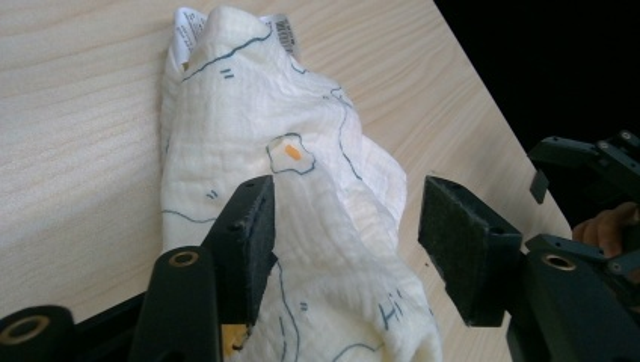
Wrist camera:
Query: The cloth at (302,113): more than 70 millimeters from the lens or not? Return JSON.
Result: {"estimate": true}
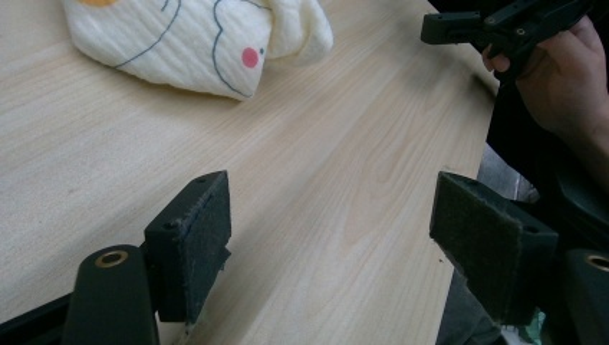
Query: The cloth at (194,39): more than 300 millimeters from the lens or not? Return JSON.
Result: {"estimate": false}
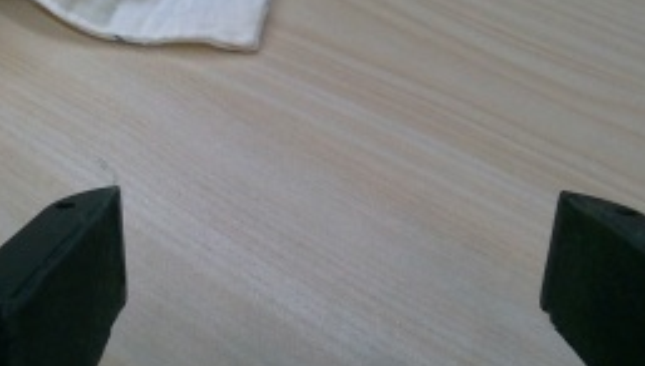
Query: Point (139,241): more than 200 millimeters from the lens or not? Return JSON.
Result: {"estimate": false}
